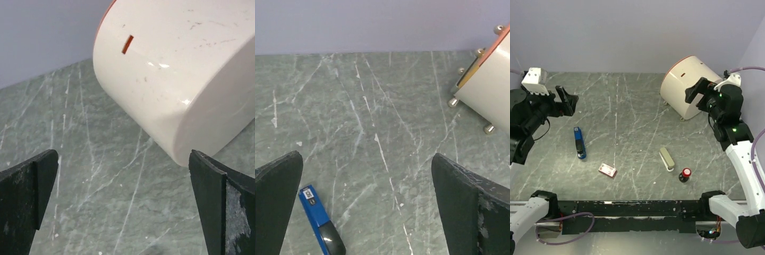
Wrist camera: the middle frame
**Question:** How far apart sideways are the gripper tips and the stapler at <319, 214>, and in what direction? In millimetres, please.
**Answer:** That's 93mm left.

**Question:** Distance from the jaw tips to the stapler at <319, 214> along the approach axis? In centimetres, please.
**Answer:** 5.7cm more.

